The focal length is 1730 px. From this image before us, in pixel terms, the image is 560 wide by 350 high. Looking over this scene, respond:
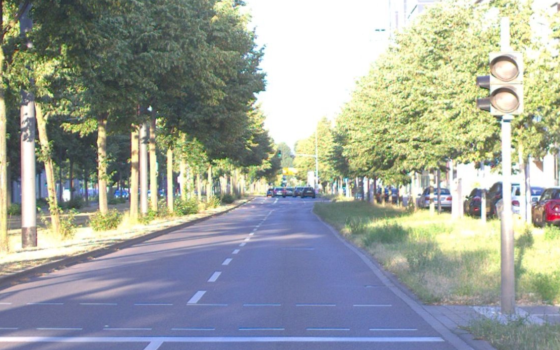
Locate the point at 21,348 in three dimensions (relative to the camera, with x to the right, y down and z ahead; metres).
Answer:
(-2.44, 1.63, 16.36)

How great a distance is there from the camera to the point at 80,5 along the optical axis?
34.8m

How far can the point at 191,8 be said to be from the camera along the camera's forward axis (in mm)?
53429

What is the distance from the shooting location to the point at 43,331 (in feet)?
60.6

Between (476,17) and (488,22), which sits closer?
(488,22)

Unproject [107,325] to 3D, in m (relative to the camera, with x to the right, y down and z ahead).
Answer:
(-1.93, 1.67, 19.29)

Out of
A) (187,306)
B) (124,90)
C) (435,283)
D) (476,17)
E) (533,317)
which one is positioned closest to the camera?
(533,317)

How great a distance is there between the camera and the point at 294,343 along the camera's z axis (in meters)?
17.0

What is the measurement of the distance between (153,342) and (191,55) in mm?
35793

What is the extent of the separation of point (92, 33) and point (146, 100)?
754 inches

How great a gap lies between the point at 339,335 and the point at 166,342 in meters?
1.99

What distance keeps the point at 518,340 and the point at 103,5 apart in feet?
61.8

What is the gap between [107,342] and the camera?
1705 cm

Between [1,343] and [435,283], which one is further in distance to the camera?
[435,283]

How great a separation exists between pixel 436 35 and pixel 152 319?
55.8m

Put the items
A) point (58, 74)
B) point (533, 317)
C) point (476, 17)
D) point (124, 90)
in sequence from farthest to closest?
point (476, 17) → point (124, 90) → point (58, 74) → point (533, 317)

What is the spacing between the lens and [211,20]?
53881mm

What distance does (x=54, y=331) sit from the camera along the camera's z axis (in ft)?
60.3

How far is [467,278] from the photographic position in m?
26.6

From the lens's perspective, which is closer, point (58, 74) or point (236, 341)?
point (236, 341)

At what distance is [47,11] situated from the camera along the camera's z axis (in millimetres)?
36325

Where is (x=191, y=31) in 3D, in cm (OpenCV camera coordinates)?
(-274, -443, 5360)

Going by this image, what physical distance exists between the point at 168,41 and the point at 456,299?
32.3m
